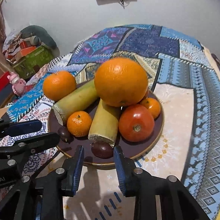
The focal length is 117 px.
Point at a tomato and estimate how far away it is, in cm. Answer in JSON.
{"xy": [135, 122], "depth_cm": 13.0}
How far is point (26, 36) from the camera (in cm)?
103.0
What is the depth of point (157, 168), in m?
0.123
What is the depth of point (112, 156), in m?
0.139
